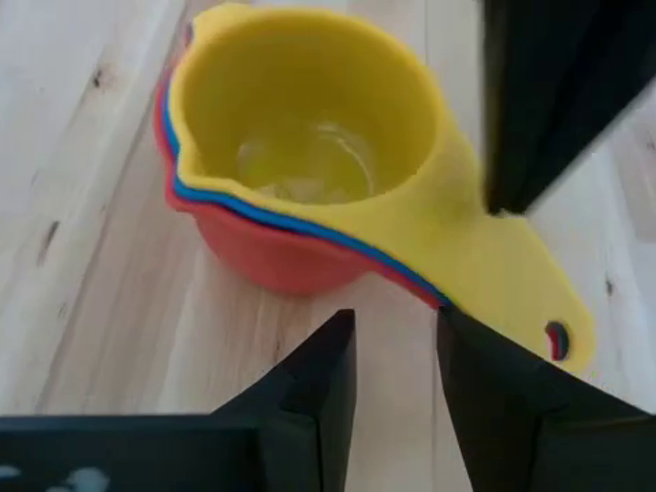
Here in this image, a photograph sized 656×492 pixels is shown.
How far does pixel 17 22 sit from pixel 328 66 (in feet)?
0.524

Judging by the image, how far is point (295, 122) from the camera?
0.503 ft

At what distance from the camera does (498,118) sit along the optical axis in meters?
0.086

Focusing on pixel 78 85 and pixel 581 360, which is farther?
pixel 78 85

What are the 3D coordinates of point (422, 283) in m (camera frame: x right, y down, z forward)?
(0.023, 0.009, 0.106)

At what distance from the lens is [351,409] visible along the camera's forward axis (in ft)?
0.289

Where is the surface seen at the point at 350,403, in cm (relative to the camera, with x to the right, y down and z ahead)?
(0.4, 3.0, 8.5)

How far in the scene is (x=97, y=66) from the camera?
200 mm

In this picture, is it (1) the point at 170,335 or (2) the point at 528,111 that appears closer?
(2) the point at 528,111

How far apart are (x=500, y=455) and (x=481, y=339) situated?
2.1 cm

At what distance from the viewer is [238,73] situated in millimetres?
134

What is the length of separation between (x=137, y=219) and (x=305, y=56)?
8.5cm

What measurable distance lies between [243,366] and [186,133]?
0.248ft

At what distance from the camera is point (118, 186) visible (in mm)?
173

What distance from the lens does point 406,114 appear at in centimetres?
13.3

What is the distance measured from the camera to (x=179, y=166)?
11.1cm

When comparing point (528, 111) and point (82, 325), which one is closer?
point (528, 111)

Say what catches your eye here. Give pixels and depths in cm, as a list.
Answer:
- yellow cup (310, 137): 15.5 cm
